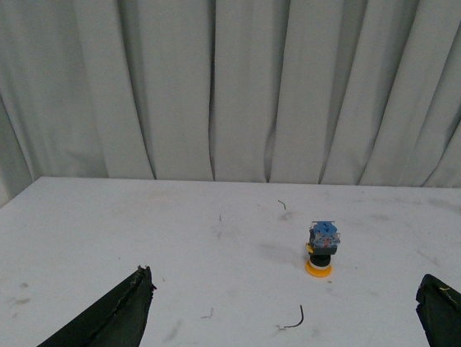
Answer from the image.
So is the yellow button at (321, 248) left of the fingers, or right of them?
Looks like right.
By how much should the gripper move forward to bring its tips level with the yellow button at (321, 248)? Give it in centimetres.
About 27.3 centimetres, forward only.
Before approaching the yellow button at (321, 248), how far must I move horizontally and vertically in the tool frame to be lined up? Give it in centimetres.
Shift 8.6 centimetres to the right and 20.6 centimetres down.
